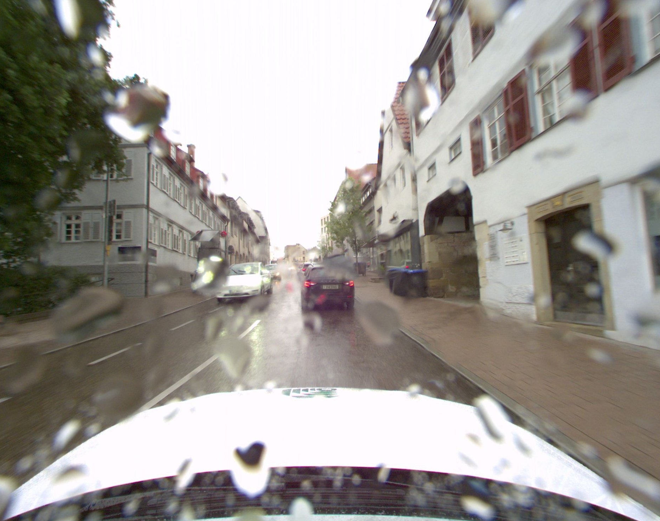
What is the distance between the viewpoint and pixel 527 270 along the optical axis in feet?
25.8

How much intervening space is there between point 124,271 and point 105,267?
0.90 meters

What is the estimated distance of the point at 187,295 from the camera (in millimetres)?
16578

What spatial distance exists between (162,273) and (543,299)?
16523mm

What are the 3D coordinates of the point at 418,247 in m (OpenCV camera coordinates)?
(3.57, -0.54, 14.46)

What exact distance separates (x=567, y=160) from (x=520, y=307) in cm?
323

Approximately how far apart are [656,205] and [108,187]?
18.2 m

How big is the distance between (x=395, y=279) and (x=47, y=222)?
1298 cm

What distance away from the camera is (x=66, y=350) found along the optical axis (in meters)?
6.49

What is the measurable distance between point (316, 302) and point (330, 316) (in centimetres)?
125

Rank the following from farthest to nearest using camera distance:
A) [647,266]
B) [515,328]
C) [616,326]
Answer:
[515,328] > [616,326] > [647,266]

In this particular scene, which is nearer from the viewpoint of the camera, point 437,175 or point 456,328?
point 456,328

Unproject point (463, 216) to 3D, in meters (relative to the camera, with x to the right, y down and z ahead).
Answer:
(5.40, -1.78, 14.50)

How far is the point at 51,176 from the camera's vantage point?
8.81m

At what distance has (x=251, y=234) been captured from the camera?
61.0m

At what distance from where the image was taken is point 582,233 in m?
6.57

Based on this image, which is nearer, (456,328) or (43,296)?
(456,328)

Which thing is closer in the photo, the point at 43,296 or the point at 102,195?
the point at 43,296

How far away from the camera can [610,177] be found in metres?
5.70

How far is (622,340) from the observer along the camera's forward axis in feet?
18.6

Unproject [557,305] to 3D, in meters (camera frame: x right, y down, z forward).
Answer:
(4.57, 0.90, 7.31)

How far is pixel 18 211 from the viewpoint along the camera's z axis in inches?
356

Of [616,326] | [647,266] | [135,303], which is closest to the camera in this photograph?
[647,266]
